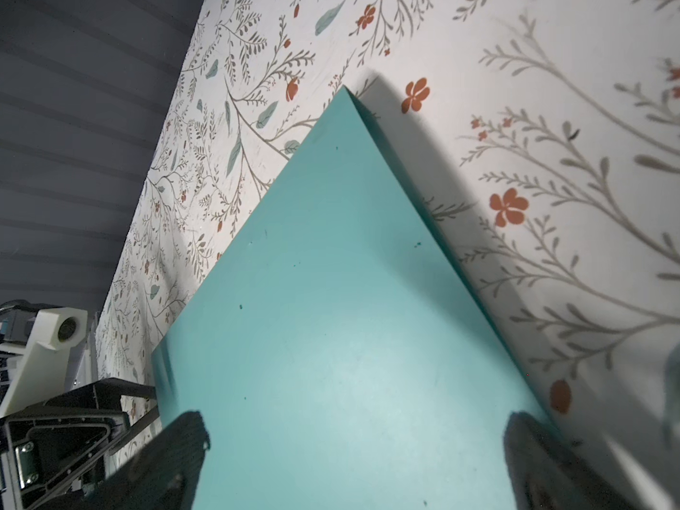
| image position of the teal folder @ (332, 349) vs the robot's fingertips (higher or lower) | Higher. |
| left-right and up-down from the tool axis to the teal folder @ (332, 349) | Left by 0.4 inches, then down by 1.0 inches. |
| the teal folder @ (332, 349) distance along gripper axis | 2.3 inches. |
